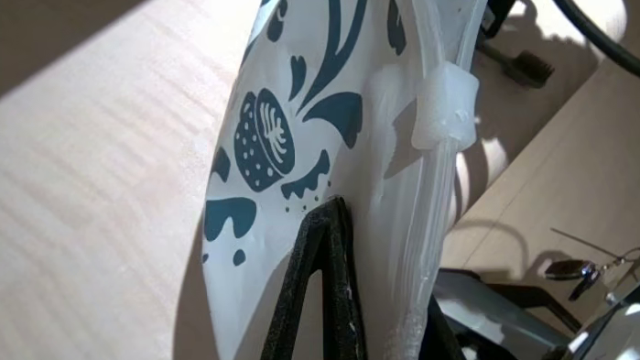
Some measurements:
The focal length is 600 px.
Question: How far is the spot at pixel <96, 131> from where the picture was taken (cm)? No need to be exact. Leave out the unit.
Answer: 30

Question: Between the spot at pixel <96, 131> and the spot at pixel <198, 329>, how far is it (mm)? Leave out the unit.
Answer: 112

